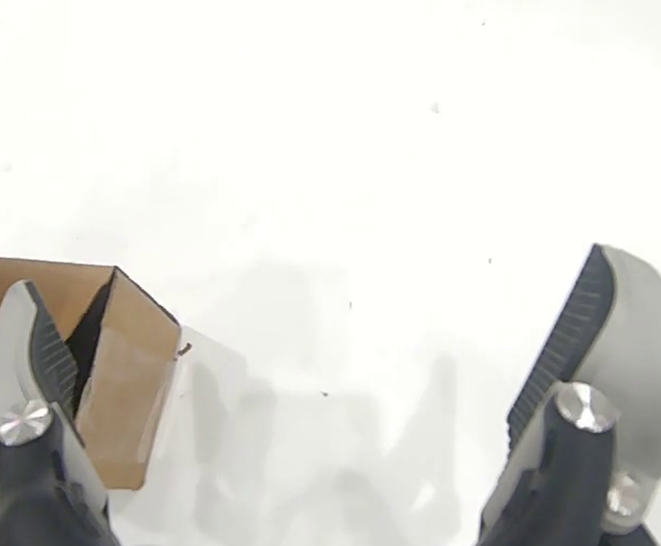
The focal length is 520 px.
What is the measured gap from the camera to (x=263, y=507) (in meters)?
0.239

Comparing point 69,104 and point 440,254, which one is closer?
point 440,254

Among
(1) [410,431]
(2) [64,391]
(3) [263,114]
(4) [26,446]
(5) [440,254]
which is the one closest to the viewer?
(4) [26,446]

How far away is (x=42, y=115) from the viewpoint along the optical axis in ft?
1.100

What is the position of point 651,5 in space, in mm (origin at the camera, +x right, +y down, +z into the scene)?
(221, -182, 354)

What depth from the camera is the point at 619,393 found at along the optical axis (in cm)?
8.0

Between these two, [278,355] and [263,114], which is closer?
[278,355]

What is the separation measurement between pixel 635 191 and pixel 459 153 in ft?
0.317

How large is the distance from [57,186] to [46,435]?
10.92 inches

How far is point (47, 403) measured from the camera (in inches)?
3.35

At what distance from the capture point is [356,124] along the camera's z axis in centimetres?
32.3

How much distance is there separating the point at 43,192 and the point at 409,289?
0.766ft

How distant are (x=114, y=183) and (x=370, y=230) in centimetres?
16.1

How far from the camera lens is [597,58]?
1.106 ft

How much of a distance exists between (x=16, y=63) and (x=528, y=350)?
0.396m

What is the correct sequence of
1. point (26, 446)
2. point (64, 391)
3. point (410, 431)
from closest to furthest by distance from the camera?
point (26, 446) < point (64, 391) < point (410, 431)

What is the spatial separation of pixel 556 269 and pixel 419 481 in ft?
0.429

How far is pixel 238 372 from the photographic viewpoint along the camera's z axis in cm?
26.4

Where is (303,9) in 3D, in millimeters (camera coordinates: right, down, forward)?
(-15, -194, 367)

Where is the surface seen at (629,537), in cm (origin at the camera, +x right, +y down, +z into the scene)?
(4.4, 3.9, 8.0)

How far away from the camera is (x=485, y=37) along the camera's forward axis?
34.9 cm

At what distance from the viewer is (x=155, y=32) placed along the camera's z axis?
36.3 centimetres

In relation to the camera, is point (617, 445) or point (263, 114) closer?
point (617, 445)
